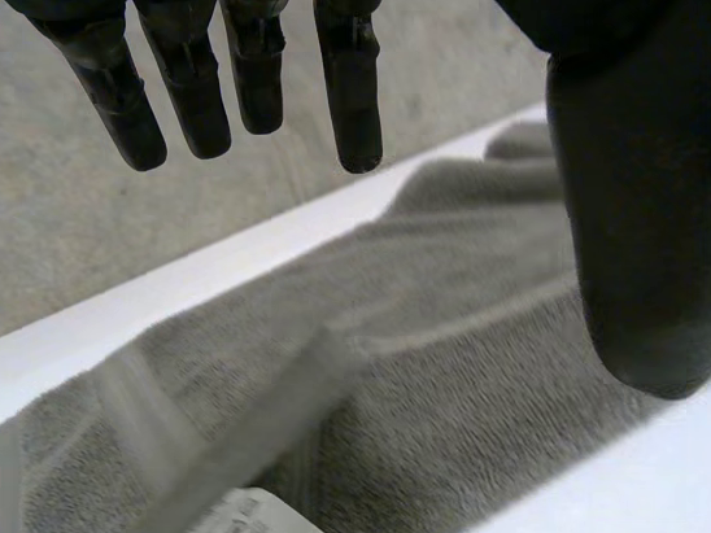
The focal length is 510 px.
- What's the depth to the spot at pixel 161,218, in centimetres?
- 62.3 cm
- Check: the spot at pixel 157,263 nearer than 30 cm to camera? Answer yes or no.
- no
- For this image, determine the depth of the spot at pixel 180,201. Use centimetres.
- 63.0 cm
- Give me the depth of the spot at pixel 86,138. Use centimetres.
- 56.8 cm
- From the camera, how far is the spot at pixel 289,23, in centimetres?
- 64.9 cm
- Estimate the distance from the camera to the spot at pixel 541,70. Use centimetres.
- 86.4 cm
